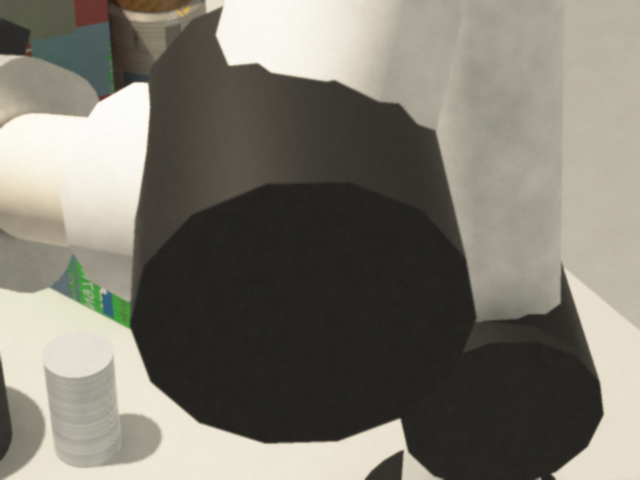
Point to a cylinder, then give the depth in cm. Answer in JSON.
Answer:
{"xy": [82, 398], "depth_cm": 88.5}

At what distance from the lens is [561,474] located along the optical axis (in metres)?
0.922

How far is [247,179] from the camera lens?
0.403m

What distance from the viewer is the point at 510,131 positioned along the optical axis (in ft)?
2.110

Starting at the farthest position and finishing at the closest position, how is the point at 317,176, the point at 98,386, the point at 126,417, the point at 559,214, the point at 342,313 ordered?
the point at 126,417, the point at 98,386, the point at 559,214, the point at 342,313, the point at 317,176

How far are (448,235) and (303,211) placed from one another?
1.68 inches

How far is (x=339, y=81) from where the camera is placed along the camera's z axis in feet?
1.450

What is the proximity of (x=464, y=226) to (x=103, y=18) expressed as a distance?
1.607ft

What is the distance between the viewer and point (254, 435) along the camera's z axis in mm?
455

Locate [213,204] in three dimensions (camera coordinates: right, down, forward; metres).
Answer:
(-0.029, -0.010, 0.401)

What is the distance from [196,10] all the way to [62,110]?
23.43 inches

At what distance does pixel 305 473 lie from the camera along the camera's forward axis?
0.920 metres

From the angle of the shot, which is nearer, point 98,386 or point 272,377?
point 272,377

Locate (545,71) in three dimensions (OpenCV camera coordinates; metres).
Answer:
(0.097, -0.072, 0.635)

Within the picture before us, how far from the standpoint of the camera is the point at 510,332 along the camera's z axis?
701mm

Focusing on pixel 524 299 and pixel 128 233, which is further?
pixel 524 299

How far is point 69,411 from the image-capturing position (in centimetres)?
89.1

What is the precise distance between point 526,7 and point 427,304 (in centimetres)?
22.2
